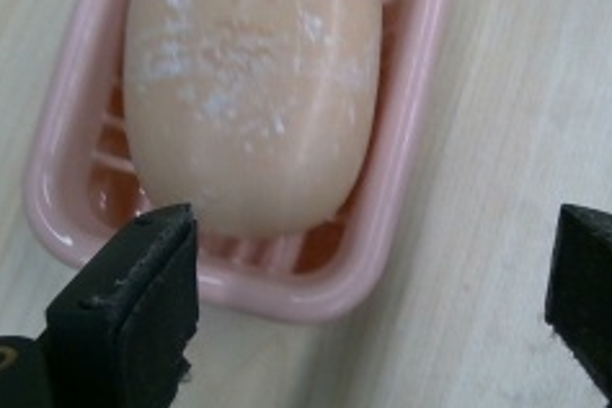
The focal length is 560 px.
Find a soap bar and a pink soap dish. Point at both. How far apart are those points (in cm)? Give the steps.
Soap bar: pixel (254, 11), depth: about 11.6 cm
Pink soap dish: pixel (295, 277), depth: about 12.8 cm
Difference across the image: about 5.7 cm
Depth difference = 12.8 - 11.6 = 1.2 cm
Straight-line distance = sqrt(difference across the image^2 + depth difference^2) = sqrt(5.7^2 + 1.2^2) = 5.8 cm
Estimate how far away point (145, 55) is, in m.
0.119
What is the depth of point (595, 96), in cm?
16.1
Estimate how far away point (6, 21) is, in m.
0.166
